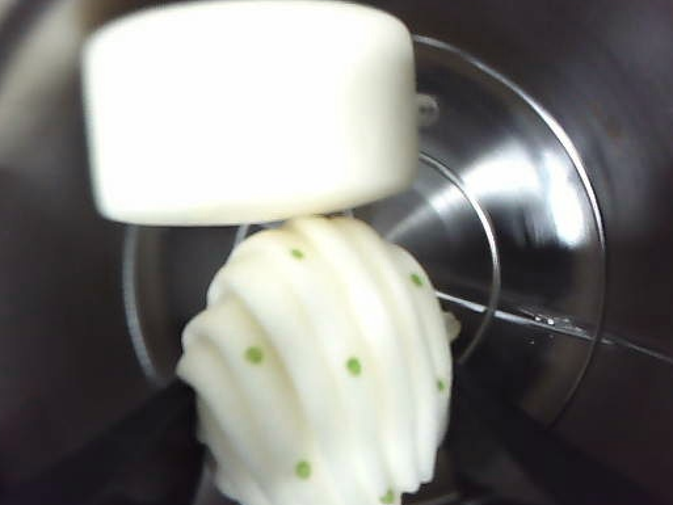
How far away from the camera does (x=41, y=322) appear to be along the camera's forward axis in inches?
4.69

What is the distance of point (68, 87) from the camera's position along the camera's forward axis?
0.11 metres

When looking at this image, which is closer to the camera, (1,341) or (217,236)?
(1,341)

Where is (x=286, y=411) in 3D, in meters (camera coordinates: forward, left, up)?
(0.093, 0.008, -0.025)

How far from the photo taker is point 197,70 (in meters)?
0.09

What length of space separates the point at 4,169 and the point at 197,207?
4.0 centimetres

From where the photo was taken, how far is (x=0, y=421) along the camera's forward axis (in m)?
0.11

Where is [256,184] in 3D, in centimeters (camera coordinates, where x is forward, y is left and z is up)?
(9.5, 1.3, 1.1)

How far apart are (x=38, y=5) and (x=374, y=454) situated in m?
0.09

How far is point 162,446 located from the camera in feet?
0.30

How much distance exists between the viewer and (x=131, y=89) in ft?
0.31

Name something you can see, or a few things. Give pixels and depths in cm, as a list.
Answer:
- smooth bun (249,104): 9.3 cm
- ribbed bun (326,386): 9.3 cm

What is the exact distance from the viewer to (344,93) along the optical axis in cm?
9.7

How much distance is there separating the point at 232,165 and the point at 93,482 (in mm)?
49

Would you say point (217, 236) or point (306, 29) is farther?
point (217, 236)

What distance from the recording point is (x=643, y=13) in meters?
0.10

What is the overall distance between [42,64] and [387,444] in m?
0.09

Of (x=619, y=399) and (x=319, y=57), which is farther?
(x=619, y=399)
